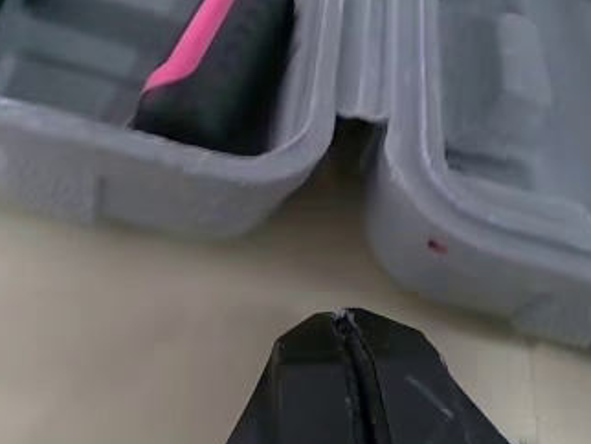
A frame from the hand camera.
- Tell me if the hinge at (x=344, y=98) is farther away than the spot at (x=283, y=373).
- Yep.
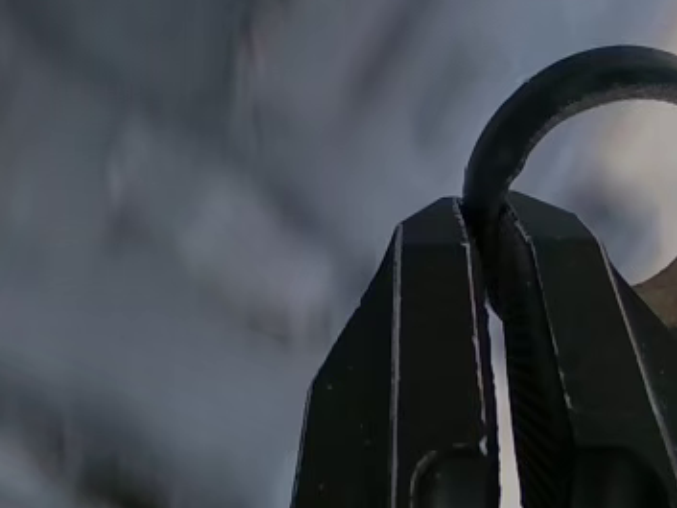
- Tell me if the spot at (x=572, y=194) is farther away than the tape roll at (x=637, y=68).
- Yep.
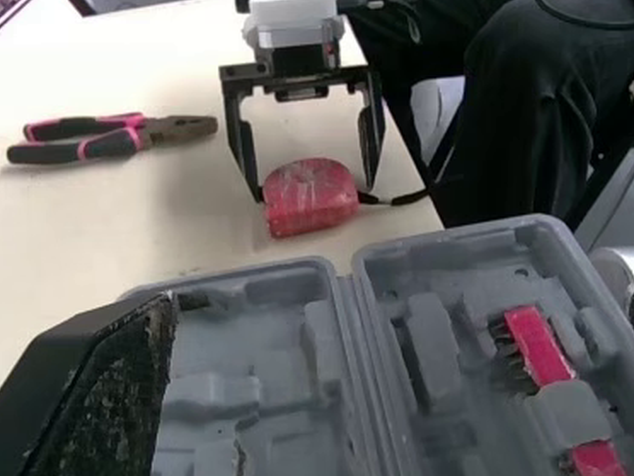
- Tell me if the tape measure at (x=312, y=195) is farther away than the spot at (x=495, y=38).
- Nope.
